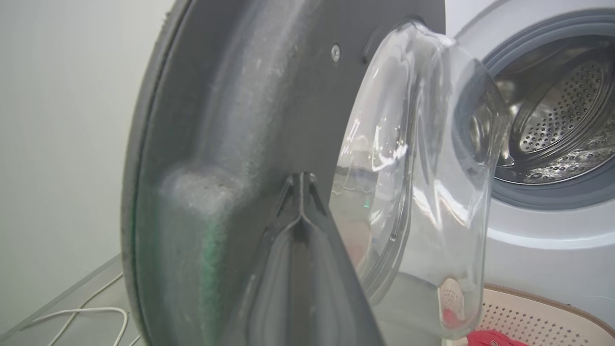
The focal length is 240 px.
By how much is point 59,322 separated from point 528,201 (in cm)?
137.3

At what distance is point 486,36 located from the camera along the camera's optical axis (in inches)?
14.93

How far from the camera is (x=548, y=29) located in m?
0.339

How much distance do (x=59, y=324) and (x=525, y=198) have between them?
4.462ft

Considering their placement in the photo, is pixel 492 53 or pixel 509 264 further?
pixel 509 264

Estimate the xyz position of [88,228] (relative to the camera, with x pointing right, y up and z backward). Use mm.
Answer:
(-759, -217, -801)

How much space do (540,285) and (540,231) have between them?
5.41 inches

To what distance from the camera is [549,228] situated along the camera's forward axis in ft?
1.487

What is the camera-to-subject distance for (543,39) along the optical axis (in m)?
0.347

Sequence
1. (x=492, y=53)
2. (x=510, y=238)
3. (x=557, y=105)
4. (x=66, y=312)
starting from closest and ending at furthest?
(x=492, y=53) < (x=510, y=238) < (x=557, y=105) < (x=66, y=312)

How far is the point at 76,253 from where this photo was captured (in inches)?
31.33

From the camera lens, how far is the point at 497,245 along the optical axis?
49.6cm

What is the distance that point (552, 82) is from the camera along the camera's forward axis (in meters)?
0.627

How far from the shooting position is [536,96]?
65.9 centimetres

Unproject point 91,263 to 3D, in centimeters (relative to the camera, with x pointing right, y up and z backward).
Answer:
(-79.0, -36.0, -84.1)

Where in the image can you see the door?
(230, 96)

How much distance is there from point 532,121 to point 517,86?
0.382ft
